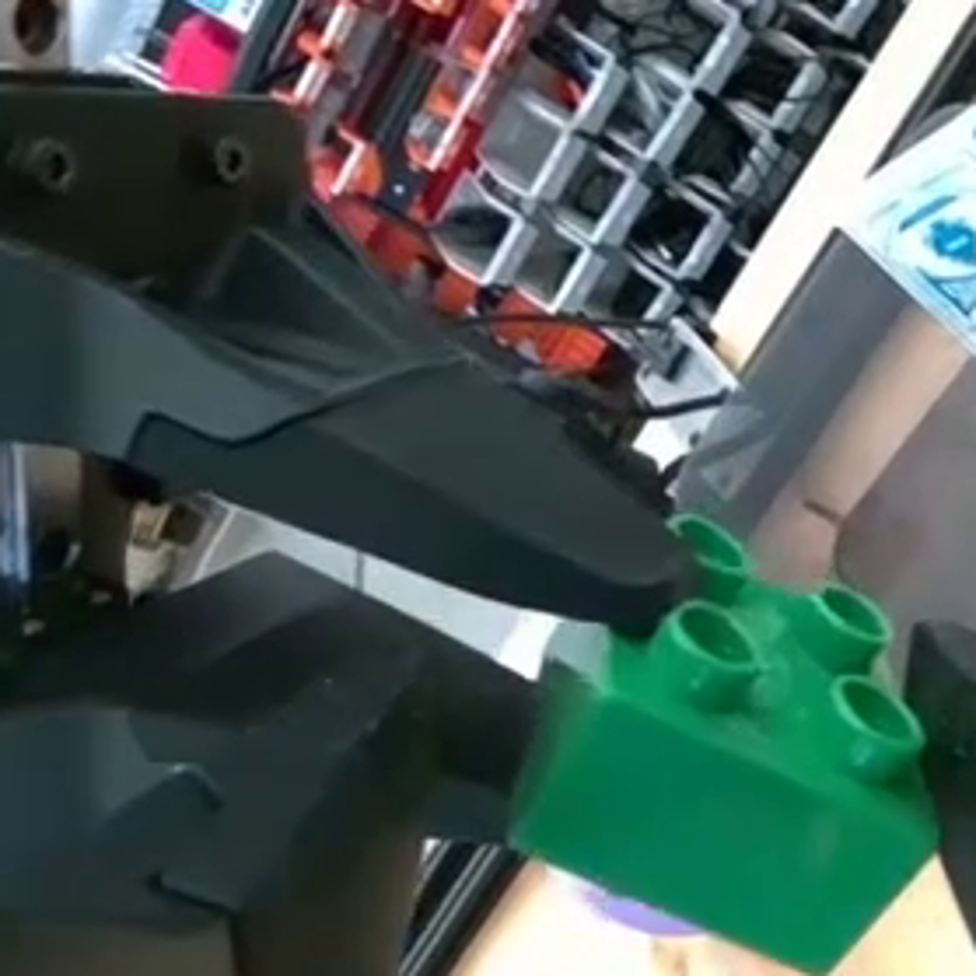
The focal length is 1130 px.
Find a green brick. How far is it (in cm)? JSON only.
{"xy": [729, 757], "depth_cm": 9.4}
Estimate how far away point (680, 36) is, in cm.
205.8
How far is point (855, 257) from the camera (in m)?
0.517
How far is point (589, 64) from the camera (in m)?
2.061
